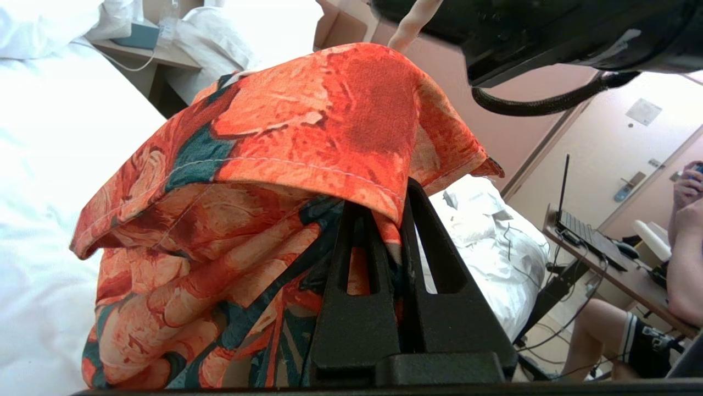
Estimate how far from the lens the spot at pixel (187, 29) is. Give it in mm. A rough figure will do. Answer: Depth: 1553 mm.
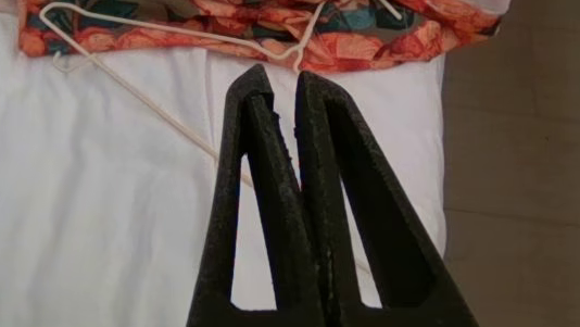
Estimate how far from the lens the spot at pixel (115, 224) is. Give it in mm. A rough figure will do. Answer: Depth: 553 mm.
